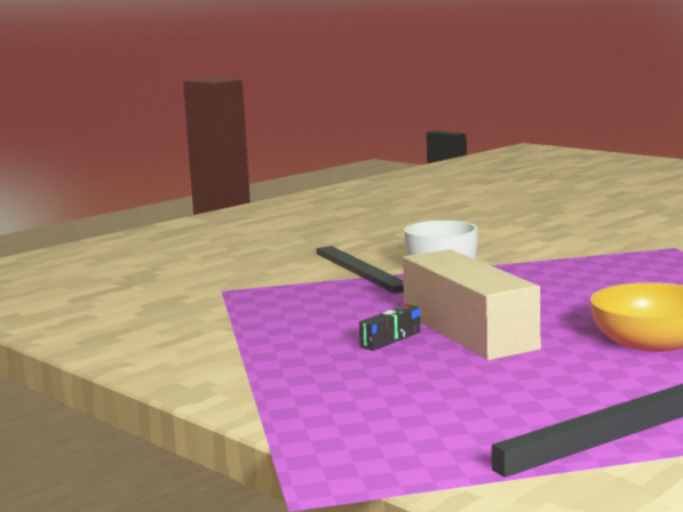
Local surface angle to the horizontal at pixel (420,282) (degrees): 90
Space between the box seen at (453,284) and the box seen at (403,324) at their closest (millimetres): 11
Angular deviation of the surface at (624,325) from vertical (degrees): 7
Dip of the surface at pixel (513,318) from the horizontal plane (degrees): 90
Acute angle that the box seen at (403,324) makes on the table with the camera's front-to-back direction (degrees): 45
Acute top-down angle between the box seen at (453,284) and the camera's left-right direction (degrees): 66
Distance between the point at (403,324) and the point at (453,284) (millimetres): 49
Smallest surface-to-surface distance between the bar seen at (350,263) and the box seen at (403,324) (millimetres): 96
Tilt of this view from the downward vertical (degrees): 76
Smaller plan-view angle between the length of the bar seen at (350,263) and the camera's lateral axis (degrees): 65
